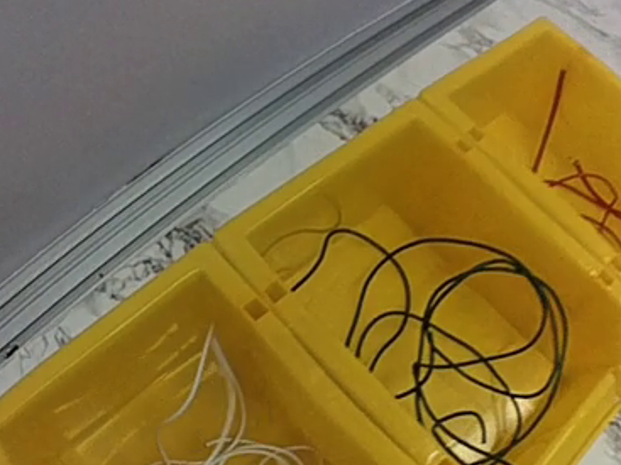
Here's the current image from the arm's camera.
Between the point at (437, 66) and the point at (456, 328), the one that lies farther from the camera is the point at (437, 66).
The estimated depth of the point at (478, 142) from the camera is 25 centimeters.
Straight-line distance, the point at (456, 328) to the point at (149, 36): 23 centimeters.
